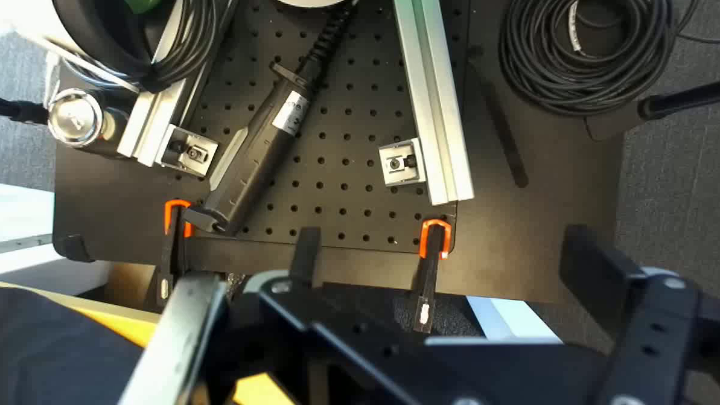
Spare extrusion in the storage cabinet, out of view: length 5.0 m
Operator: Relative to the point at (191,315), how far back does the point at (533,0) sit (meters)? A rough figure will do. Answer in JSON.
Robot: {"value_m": 0.29}
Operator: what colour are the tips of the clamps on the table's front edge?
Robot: orange
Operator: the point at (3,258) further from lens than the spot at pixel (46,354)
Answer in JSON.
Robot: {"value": true}
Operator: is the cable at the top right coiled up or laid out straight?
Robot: It's coiled up in a loop.
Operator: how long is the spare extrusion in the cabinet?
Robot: 5.0 m
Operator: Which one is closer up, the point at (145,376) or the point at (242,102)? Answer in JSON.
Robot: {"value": "point at (145,376)"}
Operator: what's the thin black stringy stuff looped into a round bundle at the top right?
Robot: a coiled cable
